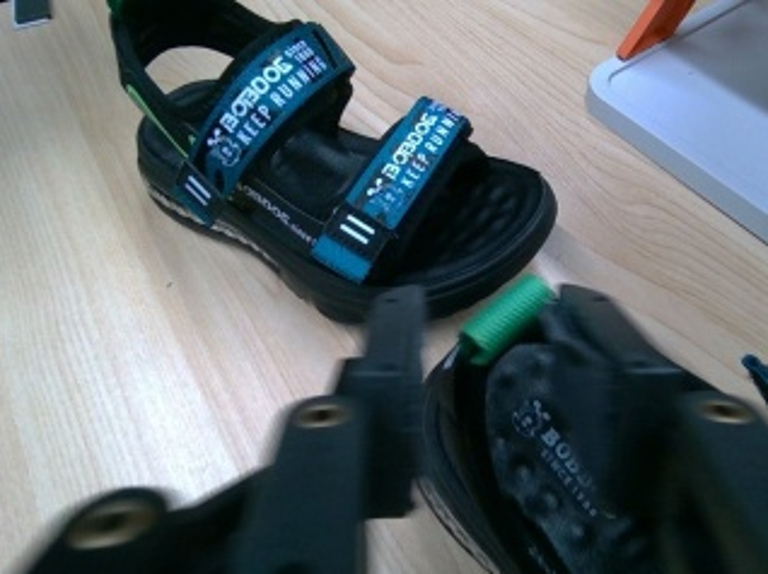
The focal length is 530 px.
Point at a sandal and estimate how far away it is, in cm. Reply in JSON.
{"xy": [370, 215], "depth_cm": 16.9}
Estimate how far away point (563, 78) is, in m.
0.288
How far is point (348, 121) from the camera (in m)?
0.274
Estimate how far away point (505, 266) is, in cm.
18.2
